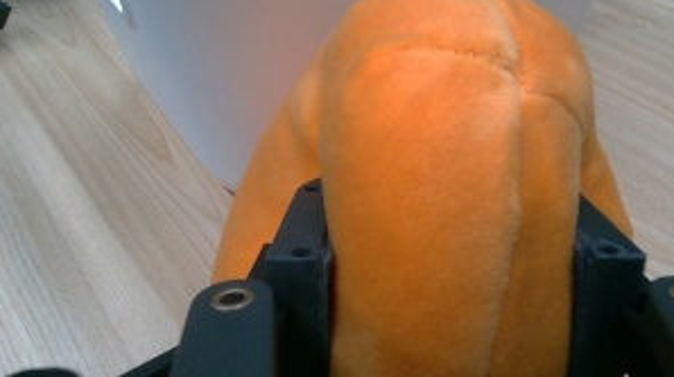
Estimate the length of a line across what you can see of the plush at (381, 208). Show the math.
True size ≈ 9.0 cm
Opposite edges: (231, 208), (623, 208)
Size in the image = 623 − 231 = 392 px
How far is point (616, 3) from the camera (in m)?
0.355
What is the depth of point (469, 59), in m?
0.071
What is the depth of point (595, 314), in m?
0.073
